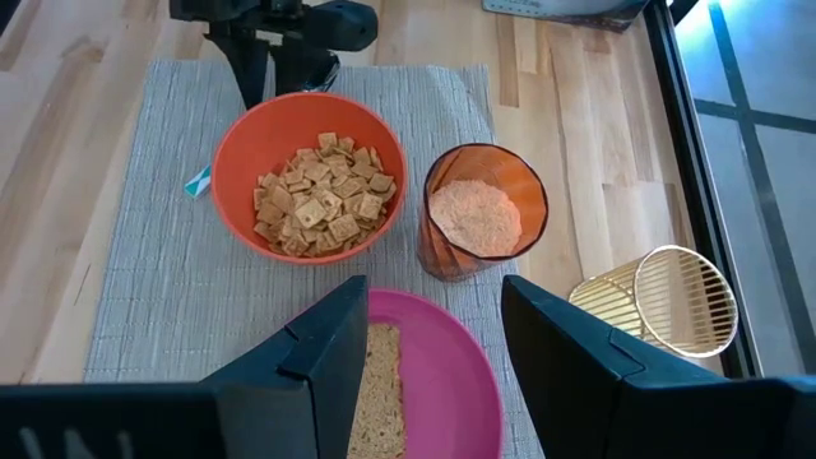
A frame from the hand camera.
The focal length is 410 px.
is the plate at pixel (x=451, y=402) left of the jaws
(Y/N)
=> N.
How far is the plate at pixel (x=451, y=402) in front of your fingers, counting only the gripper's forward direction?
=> 16.7 centimetres.
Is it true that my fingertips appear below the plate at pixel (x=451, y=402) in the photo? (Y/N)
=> N.
